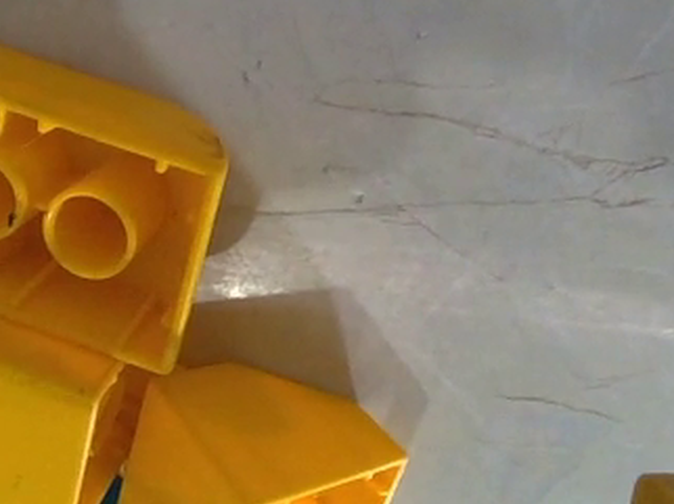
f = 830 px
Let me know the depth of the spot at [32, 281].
Maybe 0.116m.

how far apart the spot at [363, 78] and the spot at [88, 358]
roughly 0.054m

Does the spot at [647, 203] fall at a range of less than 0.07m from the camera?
no

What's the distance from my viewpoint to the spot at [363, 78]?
0.116m from the camera.

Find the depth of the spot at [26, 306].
Estimated at 0.112m.

